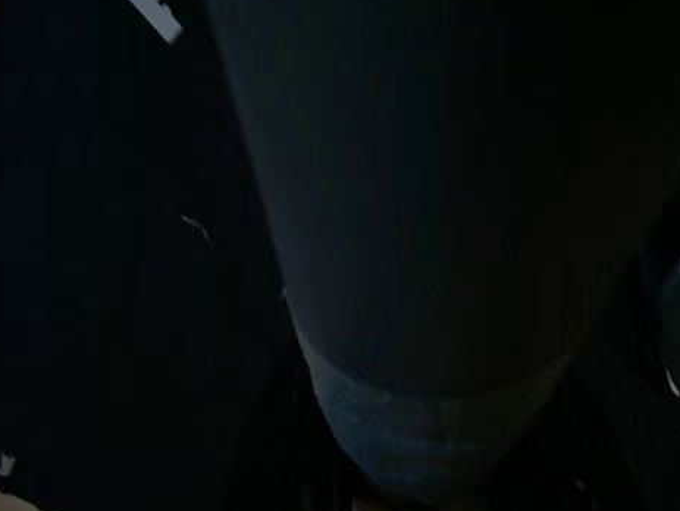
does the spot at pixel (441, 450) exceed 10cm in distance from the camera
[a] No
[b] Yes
a
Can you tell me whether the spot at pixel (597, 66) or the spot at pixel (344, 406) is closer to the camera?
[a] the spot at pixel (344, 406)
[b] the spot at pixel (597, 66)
b
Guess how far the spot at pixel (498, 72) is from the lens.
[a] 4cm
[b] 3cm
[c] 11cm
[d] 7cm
a
